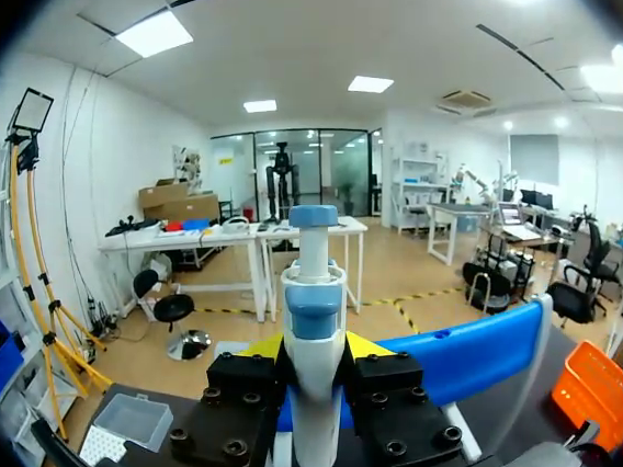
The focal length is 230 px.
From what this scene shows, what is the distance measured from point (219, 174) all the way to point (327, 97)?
126.37 inches

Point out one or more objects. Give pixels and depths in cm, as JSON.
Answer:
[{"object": "pipette", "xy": [313, 333], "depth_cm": 8.3}]

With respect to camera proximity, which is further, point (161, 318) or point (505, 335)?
point (161, 318)

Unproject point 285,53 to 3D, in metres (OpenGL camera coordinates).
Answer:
(-0.303, 2.120, -2.112)

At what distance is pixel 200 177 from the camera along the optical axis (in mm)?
4518

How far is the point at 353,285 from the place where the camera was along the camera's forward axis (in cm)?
235.2

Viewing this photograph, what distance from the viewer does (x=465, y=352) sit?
0.420 feet

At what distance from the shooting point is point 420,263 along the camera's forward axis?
9.271 ft

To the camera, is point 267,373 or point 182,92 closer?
point 267,373

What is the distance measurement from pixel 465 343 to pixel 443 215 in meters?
4.06

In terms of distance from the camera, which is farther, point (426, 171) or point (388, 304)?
point (426, 171)

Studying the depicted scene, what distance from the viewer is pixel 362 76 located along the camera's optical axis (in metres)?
2.75

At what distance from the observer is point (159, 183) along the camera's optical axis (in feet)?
9.15

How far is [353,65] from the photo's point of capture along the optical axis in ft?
7.96

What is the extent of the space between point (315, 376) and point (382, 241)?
3.89 meters

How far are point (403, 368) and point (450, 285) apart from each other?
2.62 metres

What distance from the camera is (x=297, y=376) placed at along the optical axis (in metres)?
0.09

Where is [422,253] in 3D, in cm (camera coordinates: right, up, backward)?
(163.1, -28.2, -314.1)
